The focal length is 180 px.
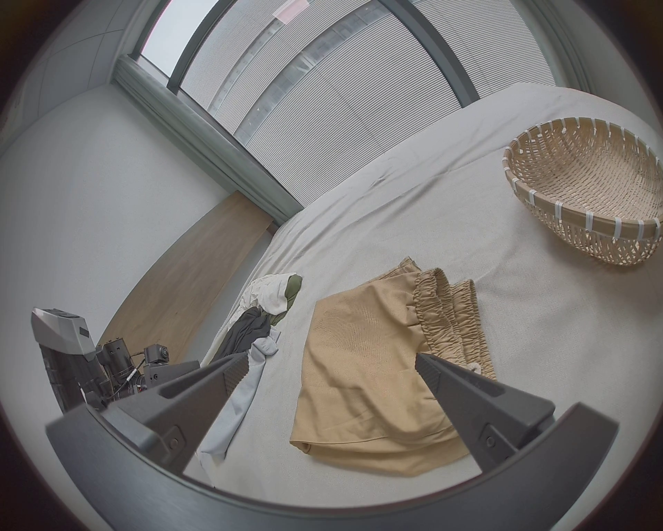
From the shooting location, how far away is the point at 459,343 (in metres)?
0.136

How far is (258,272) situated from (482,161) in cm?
100.6

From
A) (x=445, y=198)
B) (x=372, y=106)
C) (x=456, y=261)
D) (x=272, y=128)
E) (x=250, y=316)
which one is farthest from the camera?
(x=272, y=128)

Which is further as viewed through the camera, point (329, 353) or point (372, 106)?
point (372, 106)

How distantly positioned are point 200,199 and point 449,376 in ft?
4.928

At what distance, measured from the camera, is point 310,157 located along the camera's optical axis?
3.674 feet

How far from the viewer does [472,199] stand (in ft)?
0.845

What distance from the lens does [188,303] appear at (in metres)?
0.779

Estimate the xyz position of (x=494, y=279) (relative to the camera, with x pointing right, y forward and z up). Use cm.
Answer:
(19.4, 16.6, -1.5)

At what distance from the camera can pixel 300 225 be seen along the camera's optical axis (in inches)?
37.91

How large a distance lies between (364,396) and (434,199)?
1.223ft

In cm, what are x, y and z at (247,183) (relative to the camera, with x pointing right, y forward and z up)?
(-61.8, 118.5, 61.0)

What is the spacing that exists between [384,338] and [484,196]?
0.971ft

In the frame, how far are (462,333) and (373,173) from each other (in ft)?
2.556

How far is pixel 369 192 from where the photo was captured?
0.605 metres

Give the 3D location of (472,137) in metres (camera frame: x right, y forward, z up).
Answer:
(0.422, 0.371, 0.383)

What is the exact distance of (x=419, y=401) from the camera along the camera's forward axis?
11.8 centimetres

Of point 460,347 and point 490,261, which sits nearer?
point 460,347

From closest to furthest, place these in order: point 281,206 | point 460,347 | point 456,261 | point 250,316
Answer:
point 460,347, point 456,261, point 250,316, point 281,206

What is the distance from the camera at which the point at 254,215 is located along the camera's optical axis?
4.262 ft

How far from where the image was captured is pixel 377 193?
553 millimetres

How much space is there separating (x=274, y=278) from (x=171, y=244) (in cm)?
82.0
